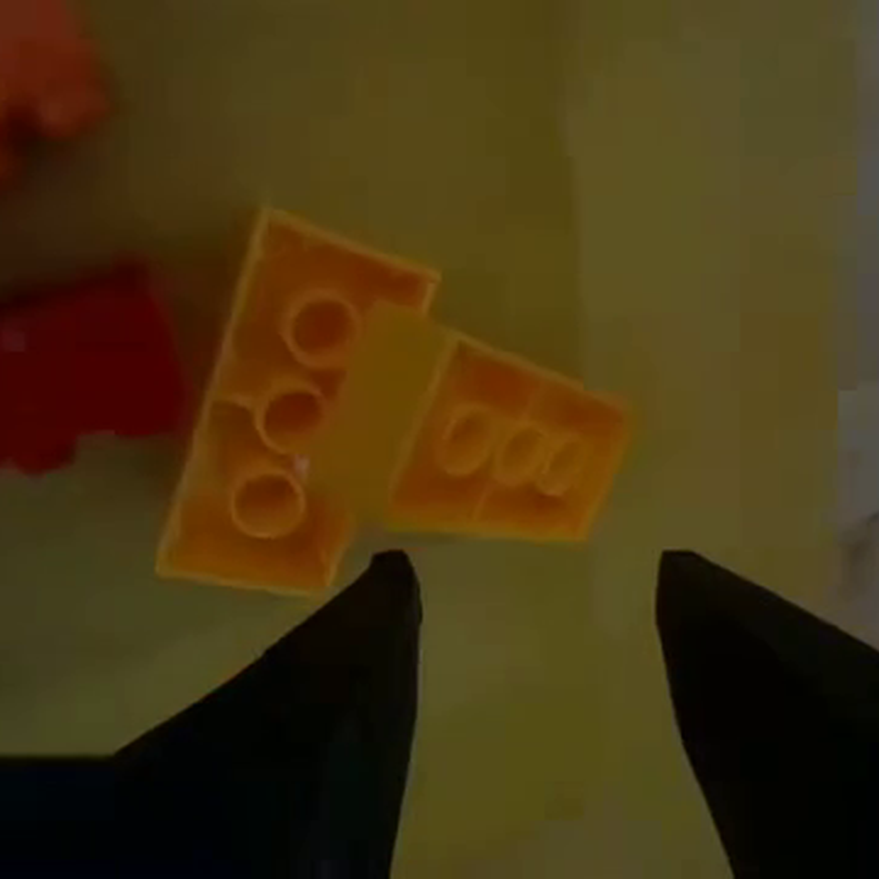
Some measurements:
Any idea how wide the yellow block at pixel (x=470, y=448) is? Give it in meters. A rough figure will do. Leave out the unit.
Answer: 0.03
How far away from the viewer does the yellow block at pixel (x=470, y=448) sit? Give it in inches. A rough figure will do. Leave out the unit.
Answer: 5
